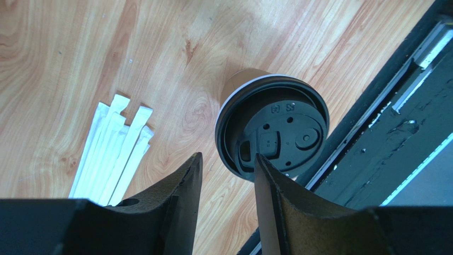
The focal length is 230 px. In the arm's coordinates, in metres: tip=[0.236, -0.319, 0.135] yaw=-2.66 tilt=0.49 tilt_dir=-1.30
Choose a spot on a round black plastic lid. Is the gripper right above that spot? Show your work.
Round black plastic lid: pixel (274, 133)
Where the gripper would land: (225, 145)
Offset right in the picture ≈ 0.034 m
Offset up in the picture ≈ 0.011 m
Picture right, in the arm's axes = (cos(yaw), sin(yaw)) = (cos(-2.66), sin(-2.66)) = (-0.886, -0.463)
Picture up, in the arm's axes = (-sin(yaw), cos(yaw)) = (0.463, -0.886)
Move = offset right × picture right + offset up × picture up = 0.034 × (-0.886, -0.463) + 0.011 × (0.463, -0.886) = (-0.025, -0.025) m
Goal = tip + move = (0.236, -0.319) + (-0.025, -0.025) = (0.211, -0.344) m
Length of the move = √((-0.025)² + (-0.025)²) = 0.035 m
Lined up (within 0.02 m)? 0.035 ≥ 0.02, so no
